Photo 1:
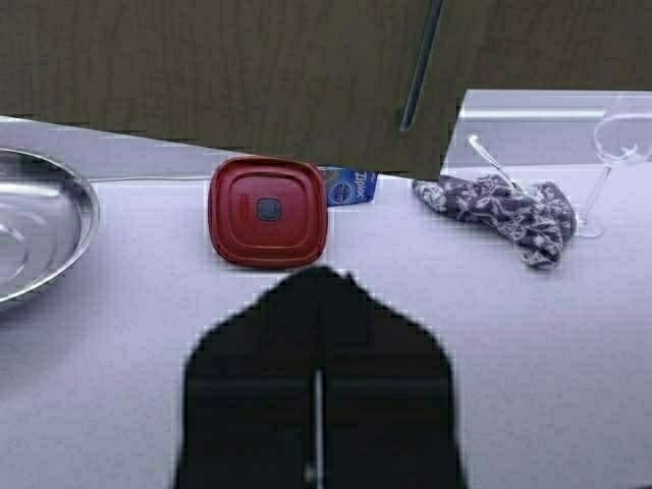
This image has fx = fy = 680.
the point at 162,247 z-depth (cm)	77
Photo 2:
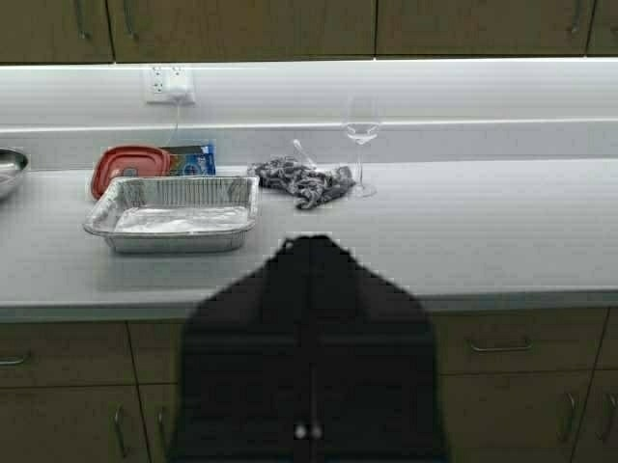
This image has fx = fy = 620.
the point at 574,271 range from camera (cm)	94
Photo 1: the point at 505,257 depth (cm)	85
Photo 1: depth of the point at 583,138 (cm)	103
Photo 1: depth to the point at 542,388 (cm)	69
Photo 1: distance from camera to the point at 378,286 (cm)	77
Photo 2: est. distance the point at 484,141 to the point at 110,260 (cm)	82
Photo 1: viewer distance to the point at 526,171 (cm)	103
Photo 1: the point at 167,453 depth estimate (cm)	57
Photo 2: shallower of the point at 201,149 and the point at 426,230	point at 426,230
